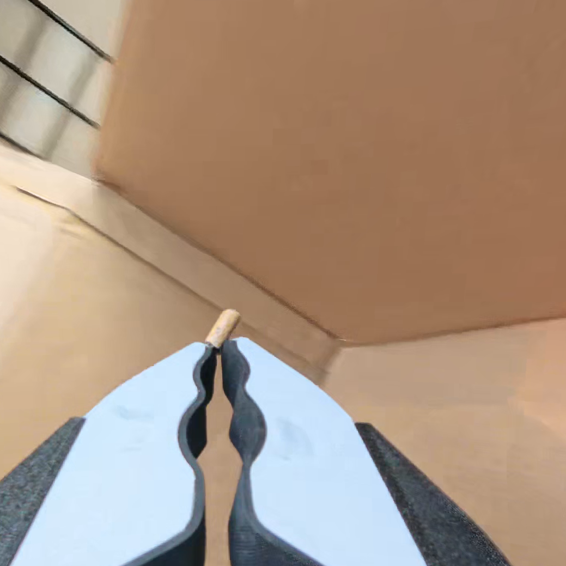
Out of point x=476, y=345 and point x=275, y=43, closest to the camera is point x=275, y=43.
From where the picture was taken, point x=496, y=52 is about 14.4 cm away.
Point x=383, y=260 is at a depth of 23.3 cm.
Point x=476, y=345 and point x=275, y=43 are 16.5 cm apart.
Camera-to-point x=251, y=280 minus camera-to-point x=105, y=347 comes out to 5.9 cm.
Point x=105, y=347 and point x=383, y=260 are 16.3 cm apart.
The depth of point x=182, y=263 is 28.6 cm.
